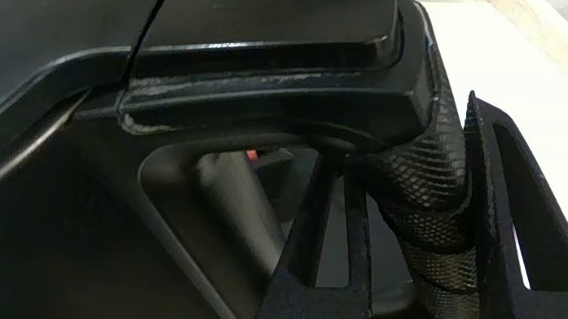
[request] Please report the distance between the lens and the spot at pixel x=542, y=133. No need to be exact.
[reply] About 20 inches.
[request] What's the distance from my viewpoint to the spot at pixel x=553, y=93? No need to be exact.
[reply] It's about 22 inches away.
[request] camera to the spot at pixel x=564, y=1 distance pls
No need to be exact.
[reply] 22 inches from the camera.
[request] Report the point-to-point distance between the spot at pixel x=553, y=93 and the spot at pixel x=564, y=1. No need to be exact.
[reply] The distance is about 4 inches.
[request] How much distance separates the camera from the spot at pixel x=497, y=70? No need to be exact.
[reply] Roughly 22 inches.
